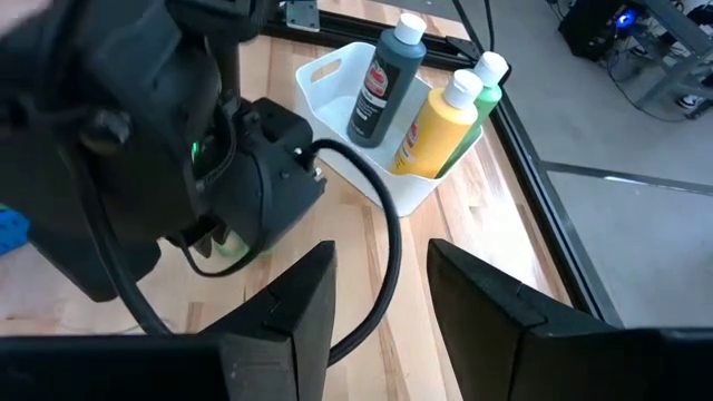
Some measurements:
The surface at [626, 101] and the surface at [340, 242]: which of them is farther from the lens?
Answer:
The surface at [626, 101]
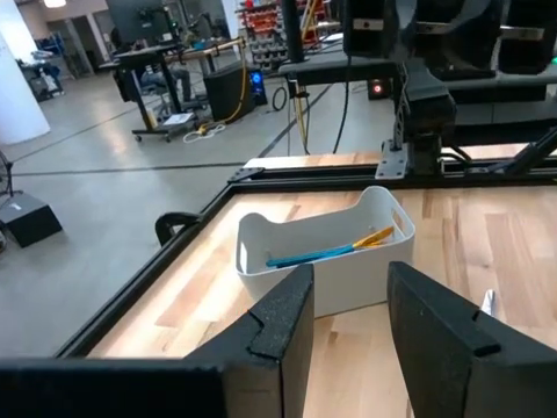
The surface at [239, 259] and the surface at [182, 131]: which of them is farther from the lens?
Answer:
The surface at [182, 131]
